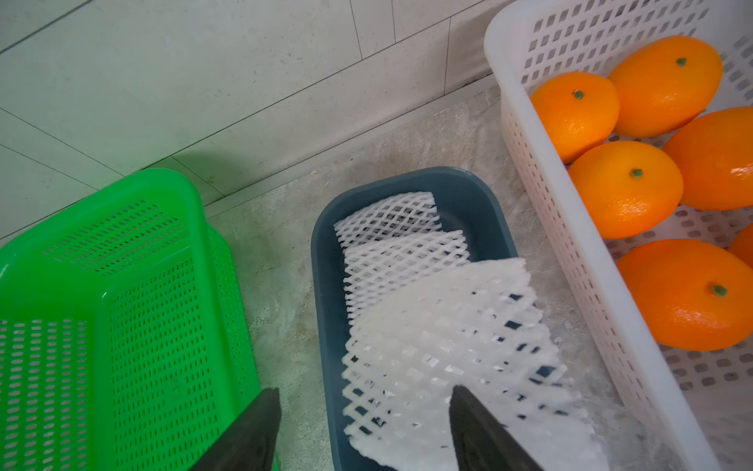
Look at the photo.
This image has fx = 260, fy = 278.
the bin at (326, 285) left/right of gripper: Left.
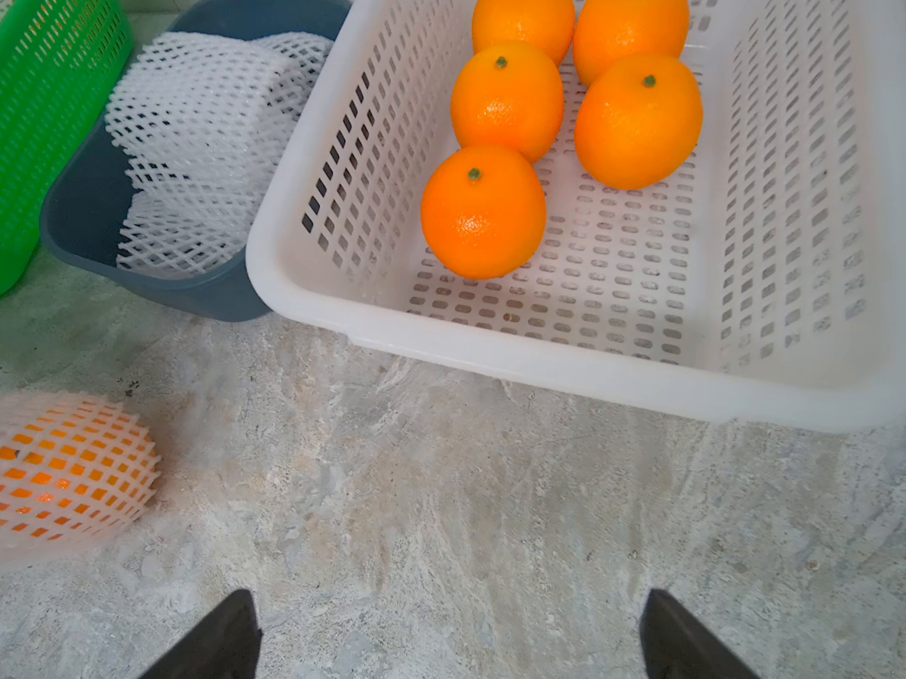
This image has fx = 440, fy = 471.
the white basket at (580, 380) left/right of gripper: Right.
